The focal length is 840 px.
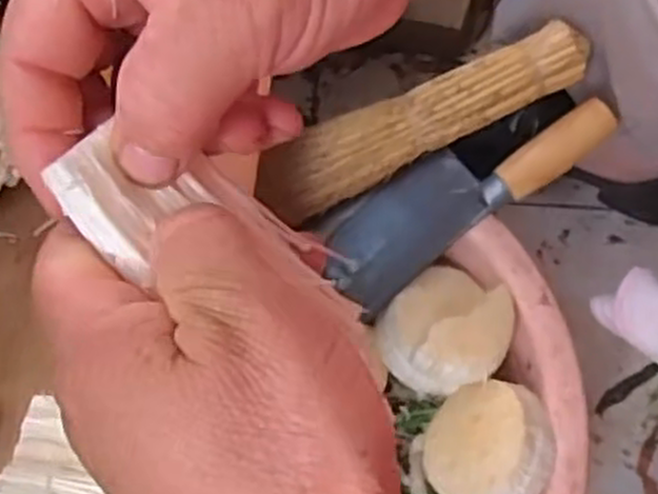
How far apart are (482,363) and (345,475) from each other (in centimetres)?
35.6

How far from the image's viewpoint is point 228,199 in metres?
0.236

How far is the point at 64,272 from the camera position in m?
0.212

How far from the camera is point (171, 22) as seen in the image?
0.189 metres

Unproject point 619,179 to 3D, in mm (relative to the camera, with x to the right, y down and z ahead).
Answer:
(231, -53, 658)

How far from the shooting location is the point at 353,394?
182mm

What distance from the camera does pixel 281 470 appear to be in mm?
175

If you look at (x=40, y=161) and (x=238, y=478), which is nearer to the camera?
(x=238, y=478)

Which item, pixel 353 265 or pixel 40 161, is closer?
pixel 40 161

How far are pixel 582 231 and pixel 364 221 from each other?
0.250 meters

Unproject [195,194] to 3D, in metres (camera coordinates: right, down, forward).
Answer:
(-0.036, -0.014, 0.227)

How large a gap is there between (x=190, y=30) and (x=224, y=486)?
3.92 inches

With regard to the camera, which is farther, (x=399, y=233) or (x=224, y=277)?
(x=399, y=233)

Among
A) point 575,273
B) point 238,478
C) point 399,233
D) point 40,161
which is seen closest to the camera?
point 238,478

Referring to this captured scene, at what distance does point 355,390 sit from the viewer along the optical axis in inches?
7.19

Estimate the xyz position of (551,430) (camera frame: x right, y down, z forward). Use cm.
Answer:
(13.7, 11.3, 51.4)

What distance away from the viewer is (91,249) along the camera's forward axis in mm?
218

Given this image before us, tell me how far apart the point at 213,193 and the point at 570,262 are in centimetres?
54.4

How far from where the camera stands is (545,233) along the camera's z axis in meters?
0.726

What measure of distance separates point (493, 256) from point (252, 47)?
1.264 feet

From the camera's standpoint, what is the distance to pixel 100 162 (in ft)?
0.691

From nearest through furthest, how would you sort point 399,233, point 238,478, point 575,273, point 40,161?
point 238,478, point 40,161, point 399,233, point 575,273

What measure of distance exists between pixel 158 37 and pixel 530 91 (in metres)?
0.381
